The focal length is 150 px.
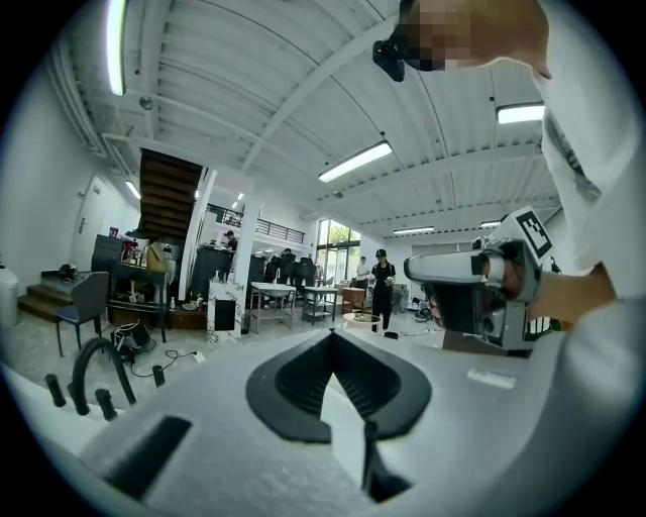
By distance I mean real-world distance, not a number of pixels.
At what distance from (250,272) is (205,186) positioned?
71.14 inches

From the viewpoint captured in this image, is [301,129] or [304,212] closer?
[301,129]

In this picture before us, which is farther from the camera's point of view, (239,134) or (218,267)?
(218,267)

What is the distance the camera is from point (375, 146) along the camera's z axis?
1.54m

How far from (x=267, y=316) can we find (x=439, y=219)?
4.52m

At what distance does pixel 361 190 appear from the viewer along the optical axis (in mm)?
2780

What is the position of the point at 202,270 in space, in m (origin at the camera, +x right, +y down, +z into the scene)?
(-1.999, 0.224, 2.094)

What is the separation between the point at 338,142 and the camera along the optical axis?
1884mm

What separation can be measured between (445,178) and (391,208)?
159.2 centimetres

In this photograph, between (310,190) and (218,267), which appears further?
(310,190)

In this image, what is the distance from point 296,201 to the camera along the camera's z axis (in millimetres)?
3239

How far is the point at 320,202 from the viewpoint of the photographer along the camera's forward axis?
3.63m

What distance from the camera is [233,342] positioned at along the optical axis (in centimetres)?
172.9

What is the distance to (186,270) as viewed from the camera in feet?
6.32

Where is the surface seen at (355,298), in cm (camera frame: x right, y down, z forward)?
(90.2, 121.8, 427.8)

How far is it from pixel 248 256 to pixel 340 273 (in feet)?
11.34

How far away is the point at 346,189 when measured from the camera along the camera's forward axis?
3.06 m
